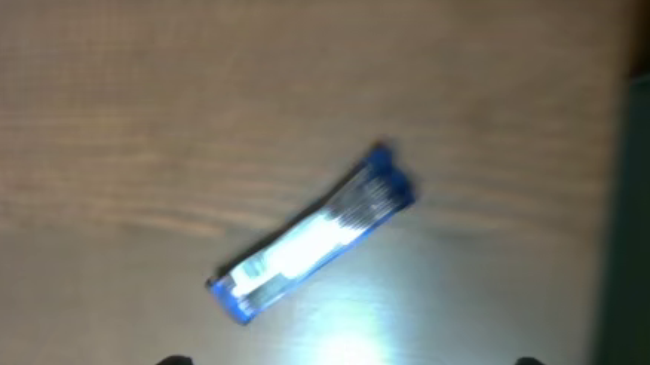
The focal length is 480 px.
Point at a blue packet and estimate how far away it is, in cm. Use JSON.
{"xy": [371, 195], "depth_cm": 27.1}
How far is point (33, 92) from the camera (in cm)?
32.1
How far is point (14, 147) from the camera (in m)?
0.331
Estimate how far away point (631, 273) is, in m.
0.238
